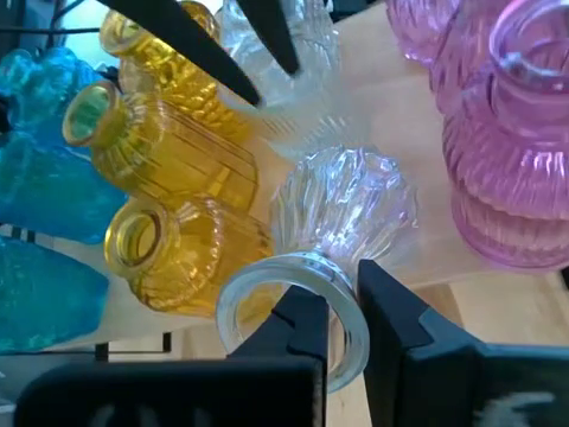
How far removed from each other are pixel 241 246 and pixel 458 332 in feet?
0.450

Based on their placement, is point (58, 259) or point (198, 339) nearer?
point (58, 259)

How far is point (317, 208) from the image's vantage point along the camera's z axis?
0.128 meters

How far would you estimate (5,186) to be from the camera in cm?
25.4

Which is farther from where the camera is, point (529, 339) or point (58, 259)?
point (529, 339)

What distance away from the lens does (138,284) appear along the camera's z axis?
0.582ft

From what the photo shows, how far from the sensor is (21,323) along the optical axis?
247mm

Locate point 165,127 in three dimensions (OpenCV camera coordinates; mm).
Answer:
(-59, -43, 195)

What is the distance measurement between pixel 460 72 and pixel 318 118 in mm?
68

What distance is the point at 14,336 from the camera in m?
0.246

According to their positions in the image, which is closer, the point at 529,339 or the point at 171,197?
the point at 171,197

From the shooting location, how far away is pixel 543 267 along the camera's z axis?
17.1 cm

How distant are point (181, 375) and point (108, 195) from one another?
29.8 cm

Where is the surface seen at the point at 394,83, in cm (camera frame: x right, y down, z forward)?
(7.1, -8.4, 24.6)

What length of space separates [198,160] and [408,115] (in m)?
0.129

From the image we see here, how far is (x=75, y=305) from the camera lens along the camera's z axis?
0.276 metres

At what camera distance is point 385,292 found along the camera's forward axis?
84 millimetres
